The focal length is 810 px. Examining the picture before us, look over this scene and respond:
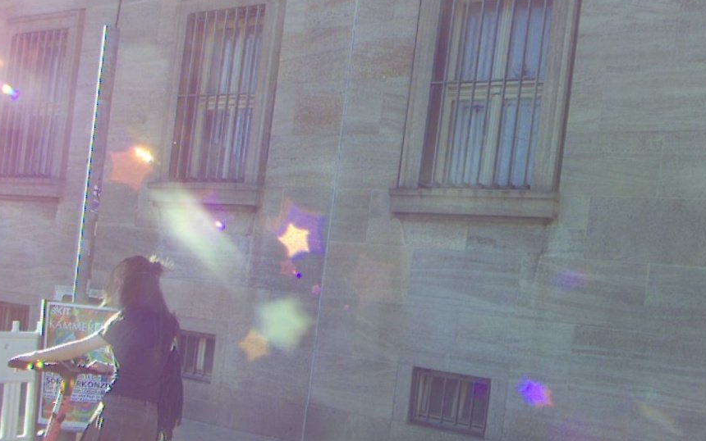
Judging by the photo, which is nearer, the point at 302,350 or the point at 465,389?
the point at 465,389

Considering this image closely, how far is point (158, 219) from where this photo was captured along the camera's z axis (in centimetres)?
987

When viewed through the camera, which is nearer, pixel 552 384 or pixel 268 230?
pixel 552 384

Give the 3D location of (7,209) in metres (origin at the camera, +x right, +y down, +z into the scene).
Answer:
(-4.78, -0.12, 11.49)

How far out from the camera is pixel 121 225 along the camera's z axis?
10.2 metres

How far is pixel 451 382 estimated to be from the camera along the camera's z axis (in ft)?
25.2

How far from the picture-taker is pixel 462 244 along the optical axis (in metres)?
7.59

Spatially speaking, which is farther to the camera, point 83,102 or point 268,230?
point 83,102

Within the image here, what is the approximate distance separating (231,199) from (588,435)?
4.57m

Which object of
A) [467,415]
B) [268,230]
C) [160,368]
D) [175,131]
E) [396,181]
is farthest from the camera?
[175,131]

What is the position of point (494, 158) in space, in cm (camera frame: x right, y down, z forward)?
(137, -56, 788)

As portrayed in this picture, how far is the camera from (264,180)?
9.01 metres

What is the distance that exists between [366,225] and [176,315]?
173 inches

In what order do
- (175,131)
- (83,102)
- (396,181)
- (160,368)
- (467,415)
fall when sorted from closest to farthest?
(160,368) < (467,415) < (396,181) < (175,131) < (83,102)

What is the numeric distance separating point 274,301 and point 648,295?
3.89 m

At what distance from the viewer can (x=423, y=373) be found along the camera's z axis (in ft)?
25.2

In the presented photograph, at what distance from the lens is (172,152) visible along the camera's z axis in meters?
9.72

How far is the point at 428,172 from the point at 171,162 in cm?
331

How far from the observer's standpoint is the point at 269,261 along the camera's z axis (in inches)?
347

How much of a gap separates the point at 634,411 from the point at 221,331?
4.59m

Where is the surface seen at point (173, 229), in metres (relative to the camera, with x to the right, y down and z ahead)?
(-2.10, 0.12, 9.68)

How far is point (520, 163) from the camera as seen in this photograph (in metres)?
7.73

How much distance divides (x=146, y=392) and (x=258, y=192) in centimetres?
518
